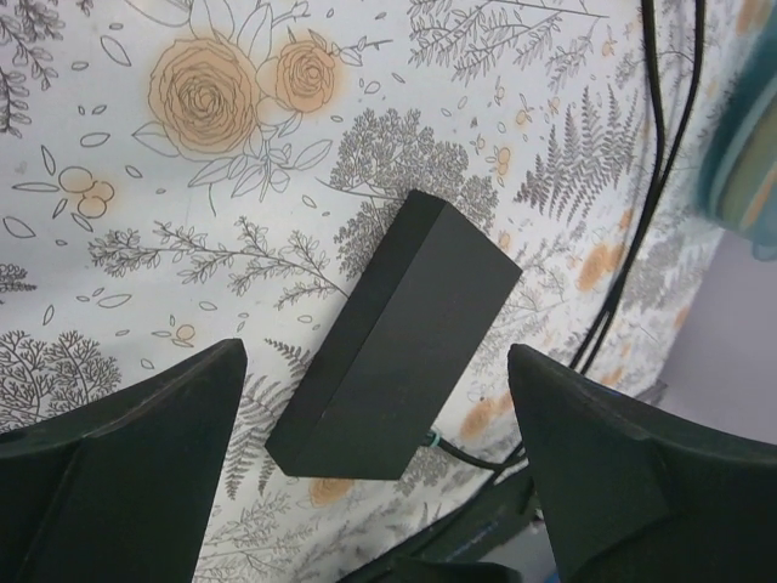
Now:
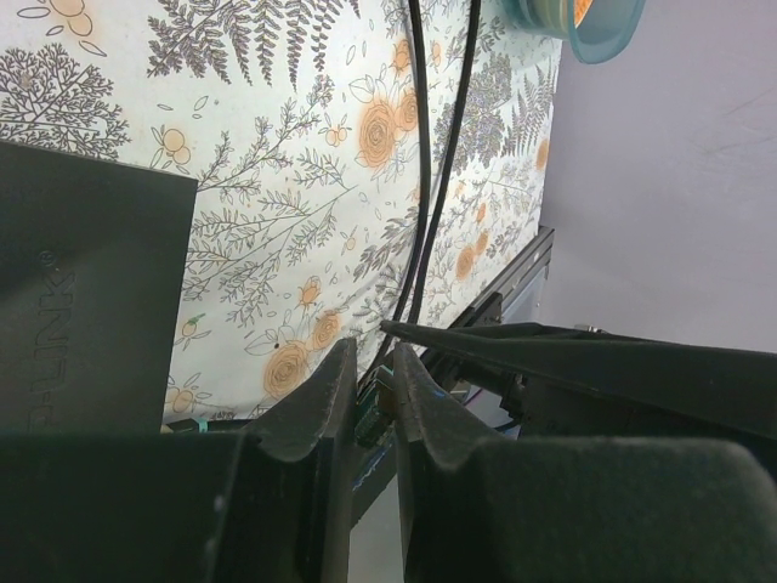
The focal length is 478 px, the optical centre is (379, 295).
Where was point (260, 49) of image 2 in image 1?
[562, 198]
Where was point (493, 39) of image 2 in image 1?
[680, 220]
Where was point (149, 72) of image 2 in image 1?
[514, 199]
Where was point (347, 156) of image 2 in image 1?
[572, 278]
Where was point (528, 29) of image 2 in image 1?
[708, 219]
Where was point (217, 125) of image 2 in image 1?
[526, 237]
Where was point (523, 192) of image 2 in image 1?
[657, 344]
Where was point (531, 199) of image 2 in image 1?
[659, 352]
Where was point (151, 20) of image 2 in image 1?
[527, 172]
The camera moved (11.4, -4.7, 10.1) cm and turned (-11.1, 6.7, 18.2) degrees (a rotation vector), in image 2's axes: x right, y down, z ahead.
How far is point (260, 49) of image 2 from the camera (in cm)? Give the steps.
In image 1: (562, 198)
Lens distortion: small
Without the rotation = (562, 198) rotated by (11.1, -6.7, -18.2) degrees = (456, 56)
Disparity in x = 456 − 260 = 196 px
Pixels from centre = 456 − 379 = 77 px
Depth = (focal length × move right − pixels from centre × move ahead) / disparity = (478 × 11.4 − 77 × 10.1) / 196 = (5449.2 − 777.7) / 196 = 4671.5 / 196 = 23.8 cm
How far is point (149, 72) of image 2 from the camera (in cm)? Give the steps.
In image 1: (514, 199)
Lens distortion: small
Without the rotation = (514, 199) rotated by (11.1, -6.7, -18.2) degrees = (410, 71)
Disparity in x = 410 − 149 = 261 px
Pixels from centre = 410 − 379 = 31 px
Depth = (focal length × move right − pixels from centre × move ahead) / disparity = (478 × 11.4 − 31 × 10.1) / 261 = (5449.2 − 313.1) / 261 = 5136.1 / 261 = 19.7 cm
